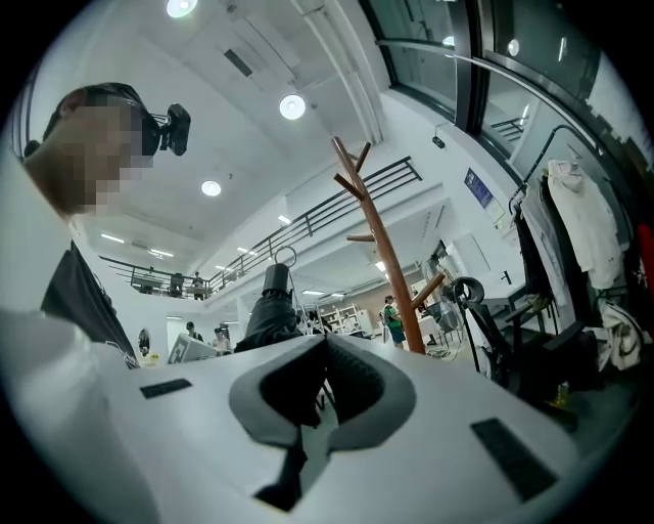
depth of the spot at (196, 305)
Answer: 4.465 metres
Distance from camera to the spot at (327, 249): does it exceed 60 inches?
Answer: yes
